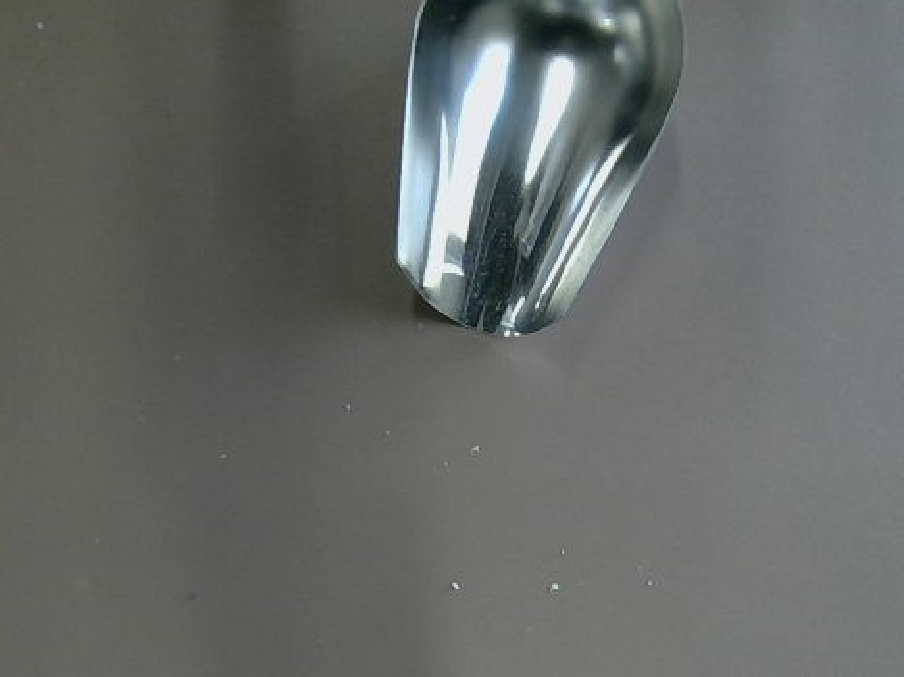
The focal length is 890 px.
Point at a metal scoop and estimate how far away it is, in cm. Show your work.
Position in the image: (539, 97)
Opposite edges: (402, 154), (640, 170)
Span in pixels = sqrt((640 - 402)**2 + (170 - 154)**2) = 239 px
Actual span ~ 8.9 cm
Distance from the camera = focal length * actual span / span in pixels = 890 * 8.9 / 239 = 33.1 cm
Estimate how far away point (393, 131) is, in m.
0.36
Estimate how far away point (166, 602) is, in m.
0.36
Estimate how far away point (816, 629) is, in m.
0.35
